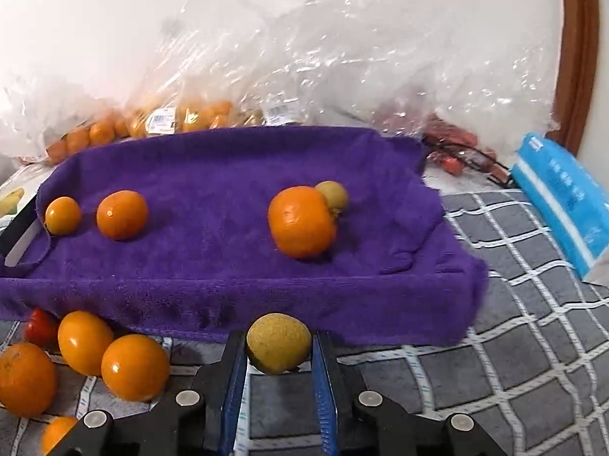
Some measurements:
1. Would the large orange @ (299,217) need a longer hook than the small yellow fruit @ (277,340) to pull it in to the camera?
yes
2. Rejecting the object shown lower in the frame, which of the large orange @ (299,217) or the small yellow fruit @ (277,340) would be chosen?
the large orange
